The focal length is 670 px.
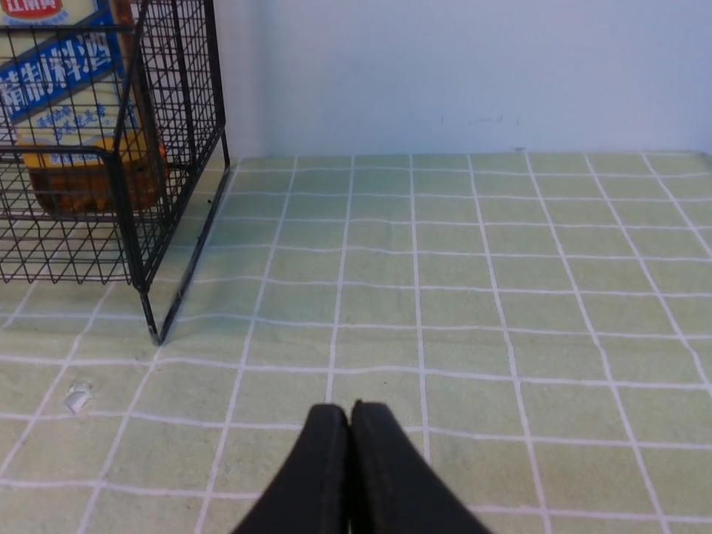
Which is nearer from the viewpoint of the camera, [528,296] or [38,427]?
[38,427]

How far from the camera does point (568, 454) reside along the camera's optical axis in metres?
0.32

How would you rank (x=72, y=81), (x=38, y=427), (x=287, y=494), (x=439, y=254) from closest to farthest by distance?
(x=287, y=494)
(x=38, y=427)
(x=72, y=81)
(x=439, y=254)

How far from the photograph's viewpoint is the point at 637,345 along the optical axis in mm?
392

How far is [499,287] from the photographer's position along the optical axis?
43.9cm

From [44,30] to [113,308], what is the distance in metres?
0.17

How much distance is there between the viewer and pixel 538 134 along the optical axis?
602 mm

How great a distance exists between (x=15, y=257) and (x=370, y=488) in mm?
451

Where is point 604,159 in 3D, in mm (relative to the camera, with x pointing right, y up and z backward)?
(215, 93, -599)

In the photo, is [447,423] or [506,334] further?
[506,334]

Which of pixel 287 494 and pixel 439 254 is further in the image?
pixel 439 254

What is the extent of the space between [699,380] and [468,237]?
17.9 cm

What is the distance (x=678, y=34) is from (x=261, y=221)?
1.185ft

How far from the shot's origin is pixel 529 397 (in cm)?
35.6

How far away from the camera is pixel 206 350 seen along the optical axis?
0.39 metres

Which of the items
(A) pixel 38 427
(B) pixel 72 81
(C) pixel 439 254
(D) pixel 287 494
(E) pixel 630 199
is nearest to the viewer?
(D) pixel 287 494

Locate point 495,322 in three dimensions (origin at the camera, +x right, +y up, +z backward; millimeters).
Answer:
(83, -34, -408)

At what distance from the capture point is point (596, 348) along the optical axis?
389mm

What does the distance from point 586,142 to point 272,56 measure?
11.15 inches

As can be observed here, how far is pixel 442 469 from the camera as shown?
0.31m

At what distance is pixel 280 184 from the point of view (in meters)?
0.56

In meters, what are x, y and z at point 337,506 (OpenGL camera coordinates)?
(-0.002, -0.029, -0.081)

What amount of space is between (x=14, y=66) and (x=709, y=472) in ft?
1.36
